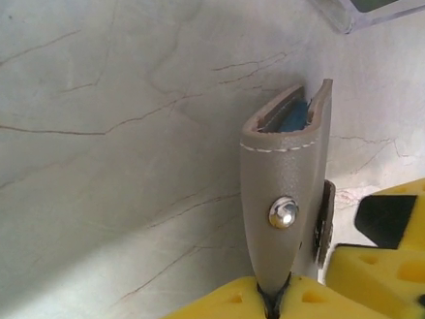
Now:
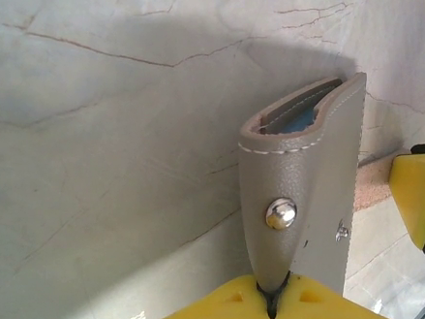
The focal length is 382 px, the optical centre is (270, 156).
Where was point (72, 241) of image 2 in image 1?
[3, 310]
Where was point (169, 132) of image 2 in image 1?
[104, 195]
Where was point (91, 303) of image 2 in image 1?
out of view
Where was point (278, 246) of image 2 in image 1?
moved
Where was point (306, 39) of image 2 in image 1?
[245, 90]
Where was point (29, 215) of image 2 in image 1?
out of view
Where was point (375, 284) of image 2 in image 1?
hidden
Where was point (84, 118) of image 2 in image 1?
[11, 194]
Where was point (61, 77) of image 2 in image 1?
out of view
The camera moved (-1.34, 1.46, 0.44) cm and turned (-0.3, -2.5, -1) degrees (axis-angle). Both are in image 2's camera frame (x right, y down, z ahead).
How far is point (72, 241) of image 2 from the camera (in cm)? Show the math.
Match in image 1: (3, 310)
Lens distortion: small
Corrected for the turn = (3, 310) rotated by (0.3, 2.5, 1) degrees = (25, 299)
Parallax in y = 299 - 241 = 58 px
Pixels from centre = 299 - 156 = 143 px
Depth = (focal length · move down - pixels from centre · move ahead) / parallax = (382 · 1.46 - 143 · 0.44) / 58 = (557.72 - 62.92) / 58 = 494.8 / 58 = 8.5 cm
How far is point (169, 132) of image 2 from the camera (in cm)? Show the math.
Match in image 1: (104, 195)
Lens distortion: small
Corrected for the turn = (104, 195) rotated by (0.3, 2.5, 1) degrees = (123, 190)
Parallax in y = 190 - 132 = 58 px
Pixels from centre = 190 - 156 = 34 px
Depth = (focal length · move down - pixels from centre · move ahead) / parallax = (382 · 1.46 - 34 · 0.44) / 58 = (557.72 - 14.96) / 58 = 542.76 / 58 = 9.4 cm
